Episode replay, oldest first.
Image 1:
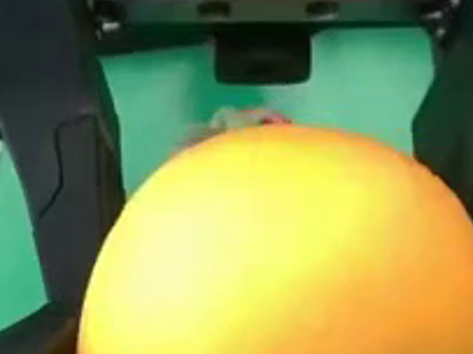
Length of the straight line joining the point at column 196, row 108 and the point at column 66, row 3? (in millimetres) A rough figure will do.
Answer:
About 330 mm, straight-line.
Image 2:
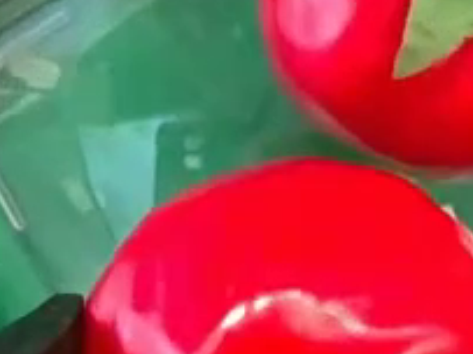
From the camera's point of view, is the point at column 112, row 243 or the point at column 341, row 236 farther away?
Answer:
Looks like the point at column 112, row 243.
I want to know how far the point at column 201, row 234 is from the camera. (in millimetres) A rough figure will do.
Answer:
Approximately 94 mm.
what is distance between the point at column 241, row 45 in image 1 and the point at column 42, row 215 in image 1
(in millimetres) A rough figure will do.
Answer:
80 mm
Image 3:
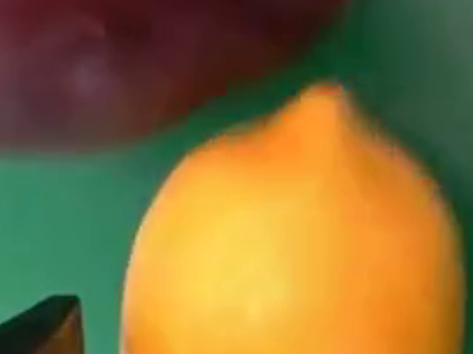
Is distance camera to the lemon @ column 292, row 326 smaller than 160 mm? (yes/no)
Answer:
Yes
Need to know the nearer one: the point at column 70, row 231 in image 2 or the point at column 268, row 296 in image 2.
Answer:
The point at column 268, row 296 in image 2 is nearer the lens.
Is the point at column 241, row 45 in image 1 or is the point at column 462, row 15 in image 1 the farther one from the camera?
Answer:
The point at column 241, row 45 in image 1 is the more distant one.
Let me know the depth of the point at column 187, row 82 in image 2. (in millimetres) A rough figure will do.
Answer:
About 176 mm.
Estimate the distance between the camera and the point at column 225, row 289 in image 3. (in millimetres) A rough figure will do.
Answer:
That's 91 mm.
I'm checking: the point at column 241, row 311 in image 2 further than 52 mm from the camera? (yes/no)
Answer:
Yes
